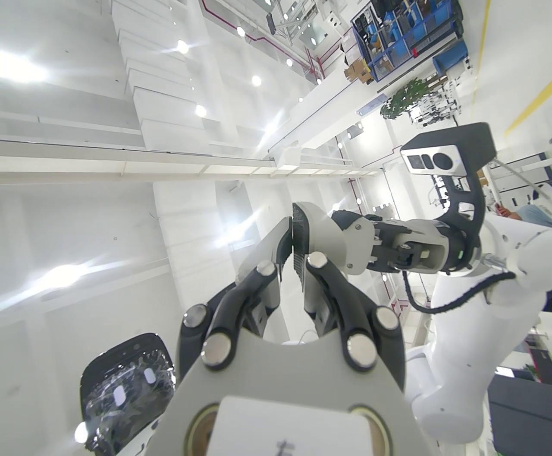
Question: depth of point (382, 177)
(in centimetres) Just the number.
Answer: 697.5

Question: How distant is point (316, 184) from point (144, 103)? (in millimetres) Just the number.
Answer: 5346

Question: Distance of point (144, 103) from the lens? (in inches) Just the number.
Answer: 146.5

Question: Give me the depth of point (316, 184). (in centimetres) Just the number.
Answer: 735.7

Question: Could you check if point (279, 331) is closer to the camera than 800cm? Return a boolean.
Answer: True

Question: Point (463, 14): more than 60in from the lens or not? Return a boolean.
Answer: True

